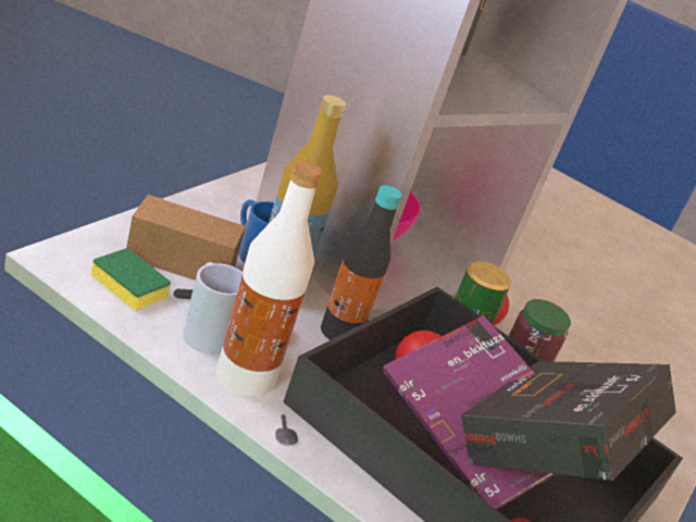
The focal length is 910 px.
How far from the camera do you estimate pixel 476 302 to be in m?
1.27

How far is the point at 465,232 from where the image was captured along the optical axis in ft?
4.90

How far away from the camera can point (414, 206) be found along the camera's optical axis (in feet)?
4.85

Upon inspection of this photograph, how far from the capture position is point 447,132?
1.50 m

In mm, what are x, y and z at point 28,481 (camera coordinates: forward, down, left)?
(681, 163, 236)

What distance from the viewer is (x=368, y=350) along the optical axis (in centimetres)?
121.9

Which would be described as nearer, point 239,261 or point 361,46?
point 361,46

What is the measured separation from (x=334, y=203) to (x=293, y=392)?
318 mm

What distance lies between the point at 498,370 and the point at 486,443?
134mm

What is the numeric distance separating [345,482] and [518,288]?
1.954 ft

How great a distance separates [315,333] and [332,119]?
29.7cm

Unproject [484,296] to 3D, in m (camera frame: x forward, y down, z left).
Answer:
(1.263, 0.049, -0.190)

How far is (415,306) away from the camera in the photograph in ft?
4.14

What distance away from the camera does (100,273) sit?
120.6 cm

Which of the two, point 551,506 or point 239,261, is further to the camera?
point 239,261

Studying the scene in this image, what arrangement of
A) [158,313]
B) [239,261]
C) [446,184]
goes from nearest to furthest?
[158,313] < [239,261] < [446,184]

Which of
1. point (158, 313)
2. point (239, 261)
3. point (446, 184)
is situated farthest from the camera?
point (446, 184)

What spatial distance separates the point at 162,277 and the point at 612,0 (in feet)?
2.33

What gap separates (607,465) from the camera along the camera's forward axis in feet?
3.06

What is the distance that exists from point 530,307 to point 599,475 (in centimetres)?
35.5

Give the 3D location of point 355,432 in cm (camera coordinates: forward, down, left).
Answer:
(105.6, 19.8, -0.8)

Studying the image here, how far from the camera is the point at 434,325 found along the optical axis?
1317 millimetres

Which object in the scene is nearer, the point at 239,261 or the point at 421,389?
the point at 421,389
